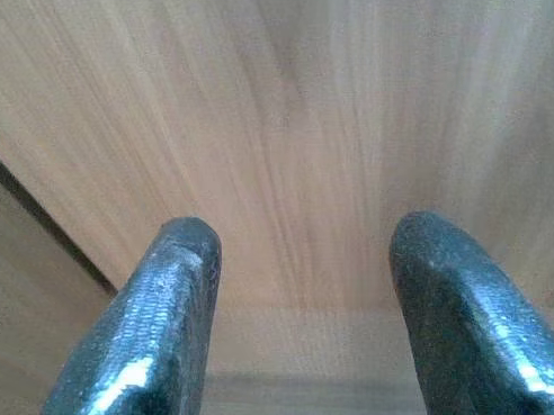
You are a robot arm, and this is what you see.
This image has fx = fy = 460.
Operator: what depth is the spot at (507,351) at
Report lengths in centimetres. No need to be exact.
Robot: 6 cm
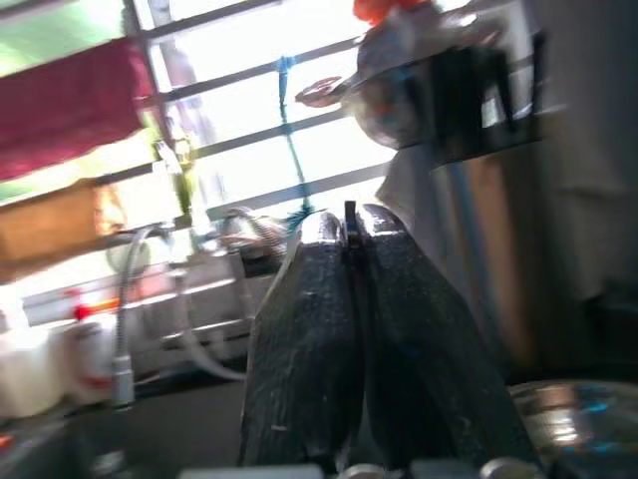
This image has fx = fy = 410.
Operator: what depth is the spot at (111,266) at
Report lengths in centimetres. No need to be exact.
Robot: 73 cm
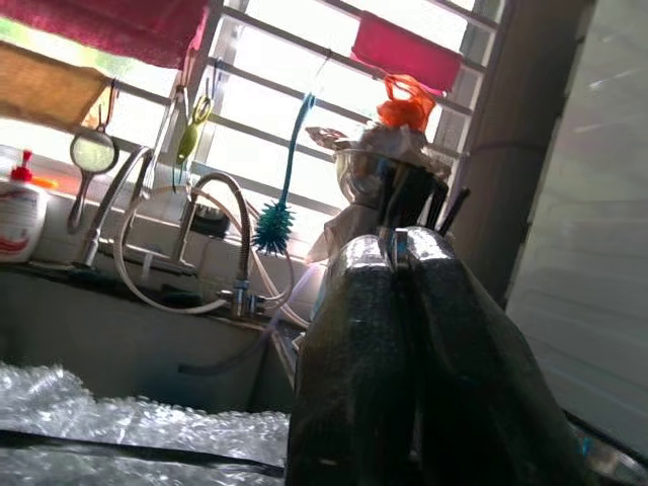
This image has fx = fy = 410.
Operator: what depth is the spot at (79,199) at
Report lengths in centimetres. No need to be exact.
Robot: 73 cm
